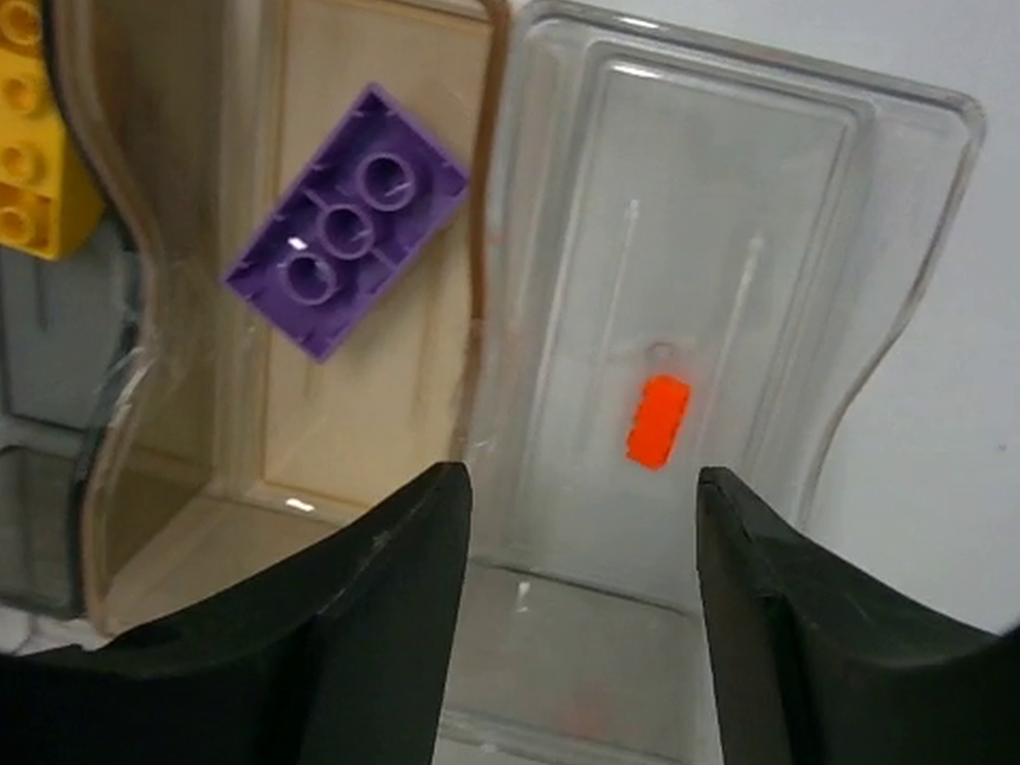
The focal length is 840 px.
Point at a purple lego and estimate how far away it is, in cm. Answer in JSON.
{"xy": [382, 186], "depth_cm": 19.4}
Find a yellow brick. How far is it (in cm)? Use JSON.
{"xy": [26, 192], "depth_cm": 20.5}
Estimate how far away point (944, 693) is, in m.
0.043
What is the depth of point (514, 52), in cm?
19.8
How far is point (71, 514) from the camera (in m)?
0.188
